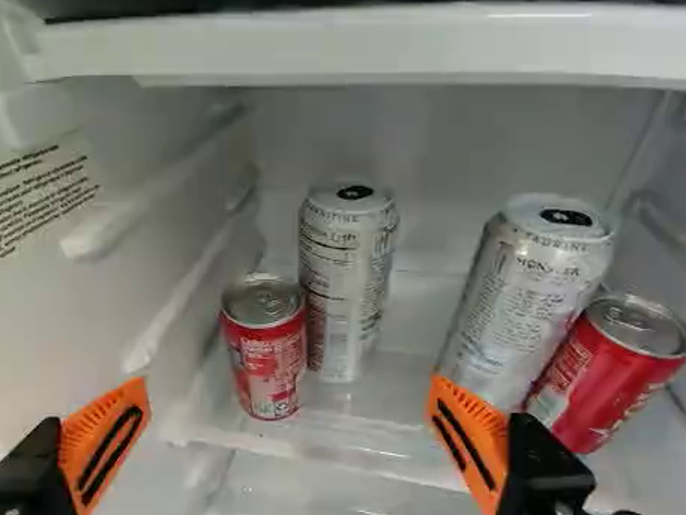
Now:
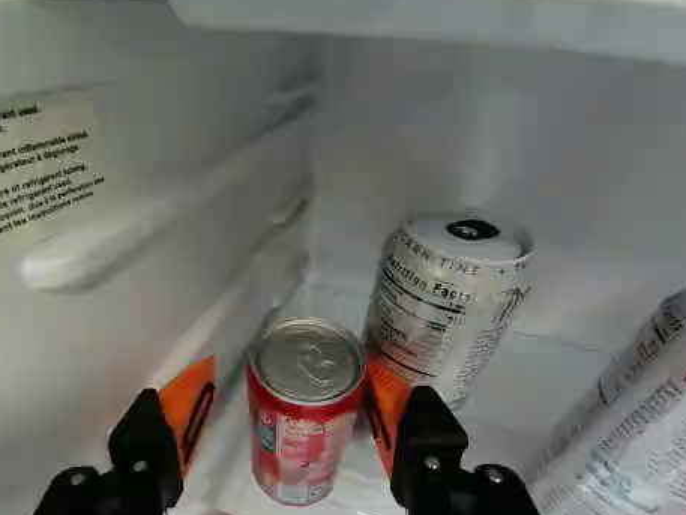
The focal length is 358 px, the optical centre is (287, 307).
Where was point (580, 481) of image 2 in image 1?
[460, 357]
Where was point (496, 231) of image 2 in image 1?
[371, 191]
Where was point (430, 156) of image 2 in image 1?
[347, 139]
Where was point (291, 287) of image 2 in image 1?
[254, 260]
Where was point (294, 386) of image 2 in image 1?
[249, 315]
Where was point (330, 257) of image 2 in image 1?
[283, 233]
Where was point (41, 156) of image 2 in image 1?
[63, 174]
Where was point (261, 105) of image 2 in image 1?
[201, 117]
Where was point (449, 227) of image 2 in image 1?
[339, 192]
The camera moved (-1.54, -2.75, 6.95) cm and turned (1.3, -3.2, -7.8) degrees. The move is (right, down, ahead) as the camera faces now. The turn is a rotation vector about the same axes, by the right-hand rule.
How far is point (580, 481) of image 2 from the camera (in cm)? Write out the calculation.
Match in image 1: (460, 357)
Lens distortion: small
Without the rotation = (460, 357) rotated by (-1.3, 3.2, 7.8) degrees = (477, 392)
Parallax in x = 477 − 580 = -103 px
Pixels from centre = 477 − 287 = 190 px
Depth = (focal length × move right − pixels from centre × move ahead) / parallax = (358 × (-1.54) − 190 × 6.95) / (-103) = (-551.32 − 1320.5) / (-103) = -1871.82 / (-103) = 18.2 cm
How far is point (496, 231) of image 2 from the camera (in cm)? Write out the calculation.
Match in image 1: (371, 191)
Lens distortion: small
Without the rotation = (371, 191) rotated by (-1.3, 3.2, 7.8) degrees = (406, 212)
Parallax in x = 406 − 496 = -90 px
Pixels from centre = 406 − 287 = 119 px
Depth = (focal length × move right − pixels from centre × move ahead) / parallax = (358 × (-1.54) − 119 × 6.95) / (-90) = (-551.32 − 827.05) / (-90) = -1378.37 / (-90) = 15.3 cm
